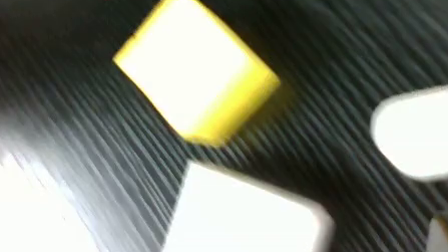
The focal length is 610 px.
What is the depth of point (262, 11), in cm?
23.6
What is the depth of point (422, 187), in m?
0.205
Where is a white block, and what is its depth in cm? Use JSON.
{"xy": [245, 251], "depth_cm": 19.7}
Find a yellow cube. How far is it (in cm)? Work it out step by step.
Location: (204, 80)
Endpoints: (156, 107), (231, 31)
Span in the image = sqrt((231 - 156)**2 + (107 - 31)**2) = 107 px
True span ~ 3.7 cm
Depth = focal length * true span / span in the image = 610 * 3.7 / 107 = 21.1 cm
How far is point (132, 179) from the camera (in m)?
0.239
